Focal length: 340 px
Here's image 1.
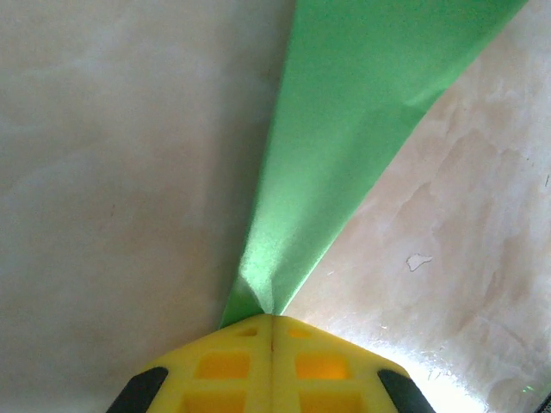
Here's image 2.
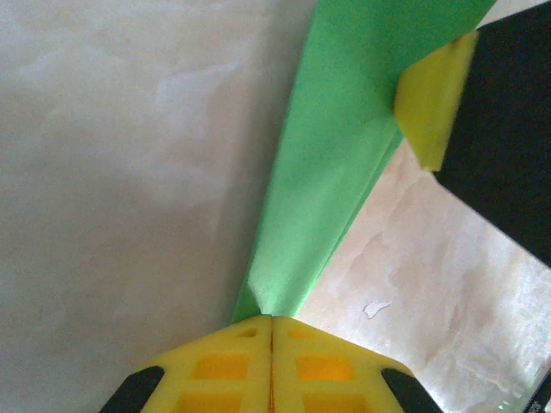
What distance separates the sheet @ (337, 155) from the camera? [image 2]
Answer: 9.8 cm
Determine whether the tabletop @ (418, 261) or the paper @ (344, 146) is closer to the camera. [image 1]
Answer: The paper
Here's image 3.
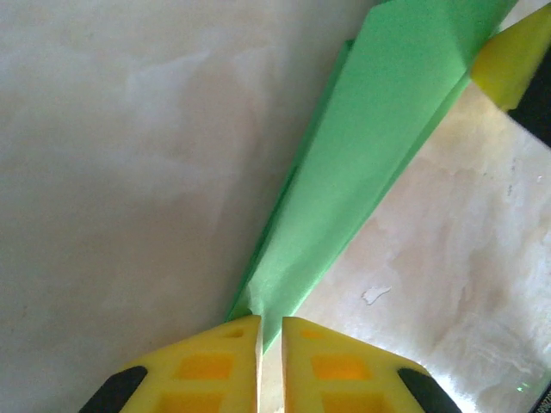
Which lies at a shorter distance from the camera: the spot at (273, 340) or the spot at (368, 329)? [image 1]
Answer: The spot at (273, 340)
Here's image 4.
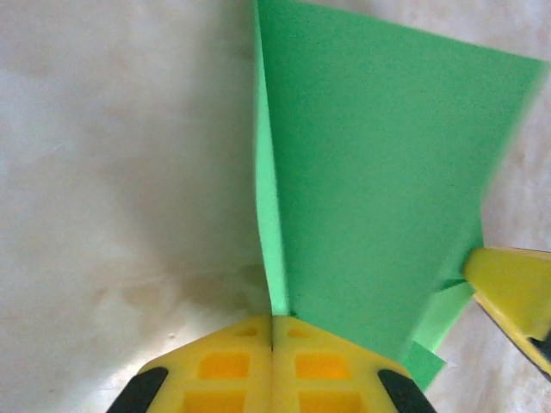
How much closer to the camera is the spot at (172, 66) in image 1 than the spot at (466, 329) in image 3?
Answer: 12.0 cm
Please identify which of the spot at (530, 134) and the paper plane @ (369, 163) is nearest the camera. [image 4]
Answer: The paper plane @ (369, 163)
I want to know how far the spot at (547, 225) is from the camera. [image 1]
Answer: 20.0 cm
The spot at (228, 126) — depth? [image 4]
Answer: 10.1 cm
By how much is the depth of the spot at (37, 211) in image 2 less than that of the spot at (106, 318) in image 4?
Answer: 2.6 cm
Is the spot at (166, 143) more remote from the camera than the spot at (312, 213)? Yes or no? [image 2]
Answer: No
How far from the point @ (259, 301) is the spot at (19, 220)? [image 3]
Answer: 6.0 cm
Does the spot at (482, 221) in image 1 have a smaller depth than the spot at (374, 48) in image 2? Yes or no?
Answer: No
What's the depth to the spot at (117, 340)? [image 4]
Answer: 9.0 cm
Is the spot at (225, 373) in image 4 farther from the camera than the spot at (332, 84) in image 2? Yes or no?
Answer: No
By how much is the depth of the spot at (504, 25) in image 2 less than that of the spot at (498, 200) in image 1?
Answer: 9.1 cm
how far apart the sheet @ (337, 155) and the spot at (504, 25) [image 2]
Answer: 4.7 cm
